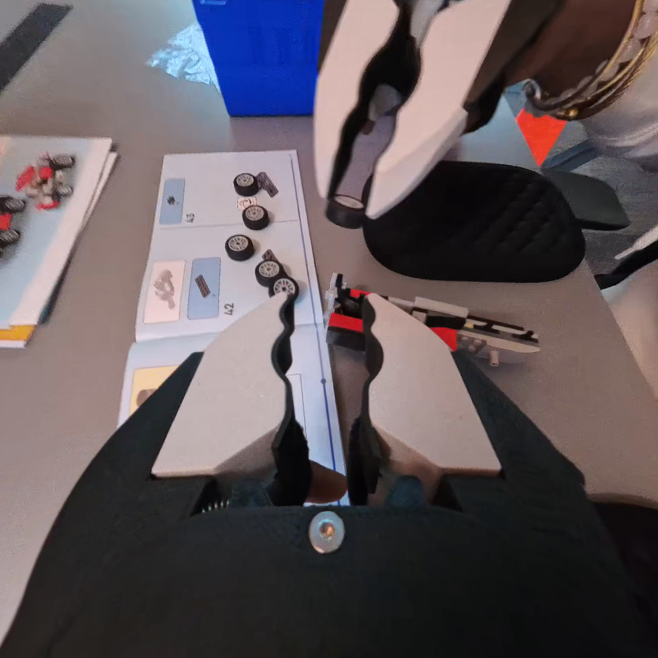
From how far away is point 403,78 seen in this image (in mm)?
153

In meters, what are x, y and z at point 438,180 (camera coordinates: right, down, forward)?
(0.096, -0.132, 0.267)

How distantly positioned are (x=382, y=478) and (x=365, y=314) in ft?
0.35

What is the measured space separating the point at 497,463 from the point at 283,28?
0.35 meters

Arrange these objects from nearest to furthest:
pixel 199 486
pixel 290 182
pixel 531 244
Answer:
pixel 199 486
pixel 531 244
pixel 290 182

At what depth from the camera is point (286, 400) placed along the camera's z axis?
78 millimetres

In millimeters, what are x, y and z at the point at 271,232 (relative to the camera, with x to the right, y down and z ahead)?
(-48, -81, 254)

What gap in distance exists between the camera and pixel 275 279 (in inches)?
8.58

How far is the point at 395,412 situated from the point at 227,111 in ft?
1.20

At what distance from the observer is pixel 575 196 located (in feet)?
1.38

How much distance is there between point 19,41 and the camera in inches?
14.28

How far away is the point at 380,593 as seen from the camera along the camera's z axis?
0.04 metres

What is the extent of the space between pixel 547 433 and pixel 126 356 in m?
0.27

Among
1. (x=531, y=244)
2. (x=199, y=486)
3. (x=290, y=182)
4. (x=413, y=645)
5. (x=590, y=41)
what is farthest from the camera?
(x=290, y=182)

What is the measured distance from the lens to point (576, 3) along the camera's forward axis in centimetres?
14.2

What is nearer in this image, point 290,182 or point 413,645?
point 413,645

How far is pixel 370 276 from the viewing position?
0.793 ft

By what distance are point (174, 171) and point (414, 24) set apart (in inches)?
9.05

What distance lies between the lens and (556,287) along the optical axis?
24.8cm

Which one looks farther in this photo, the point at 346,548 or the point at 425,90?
the point at 425,90

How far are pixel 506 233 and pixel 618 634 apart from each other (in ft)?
0.83

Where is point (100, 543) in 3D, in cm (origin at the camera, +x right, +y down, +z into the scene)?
(-3.8, 3.6, 5.3)

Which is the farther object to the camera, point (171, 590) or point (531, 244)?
point (531, 244)
